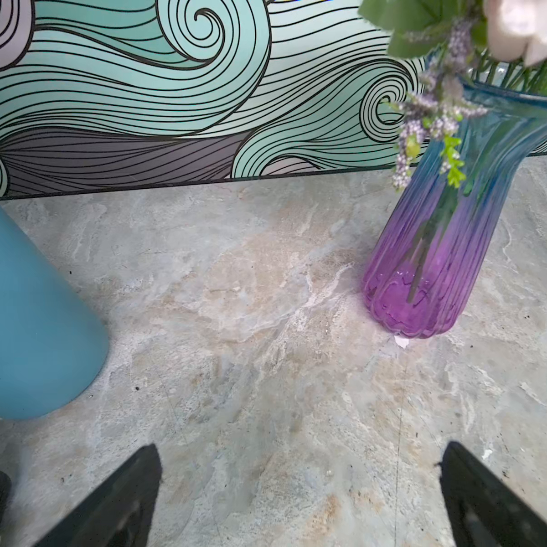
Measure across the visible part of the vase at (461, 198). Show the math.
Real span ≈ 20.9 cm
Opposite edges: (380, 322), (530, 94)
Span in the image = √((530 − 380)² + (322 − 94)²) = 273 px
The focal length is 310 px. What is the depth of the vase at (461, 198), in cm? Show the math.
Depth = focal length × real span ÷ span in the image = 310 × 20.9 ÷ 273 = 23.7 cm
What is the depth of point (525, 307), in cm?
36.0
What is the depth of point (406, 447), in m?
0.258
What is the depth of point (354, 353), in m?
0.314
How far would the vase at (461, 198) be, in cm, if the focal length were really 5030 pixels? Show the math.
Depth = focal length × real span ÷ span in the image = 5030 × 20.9 ÷ 273 = 385.1 cm
